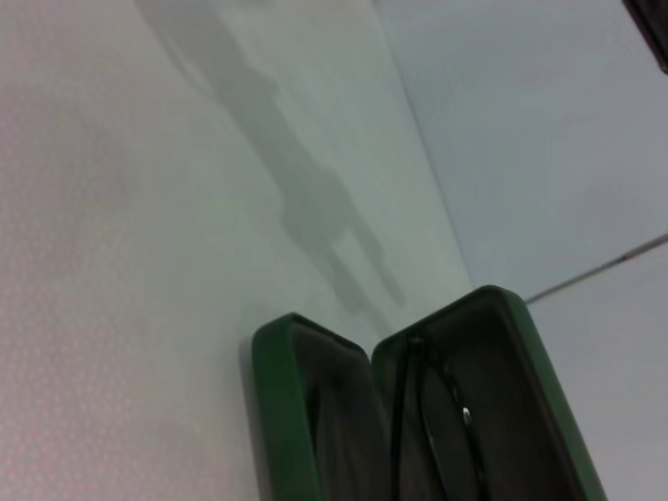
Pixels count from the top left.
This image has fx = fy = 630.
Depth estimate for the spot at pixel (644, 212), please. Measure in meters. About 0.417 m.
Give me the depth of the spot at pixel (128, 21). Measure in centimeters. Looks like 23.9 cm.
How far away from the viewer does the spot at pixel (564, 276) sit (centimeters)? Looks like 43.7 cm.
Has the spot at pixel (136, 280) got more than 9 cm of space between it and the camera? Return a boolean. True
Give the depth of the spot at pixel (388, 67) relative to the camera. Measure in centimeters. Roughly 55.5 cm.
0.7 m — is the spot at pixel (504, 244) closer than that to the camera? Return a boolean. True
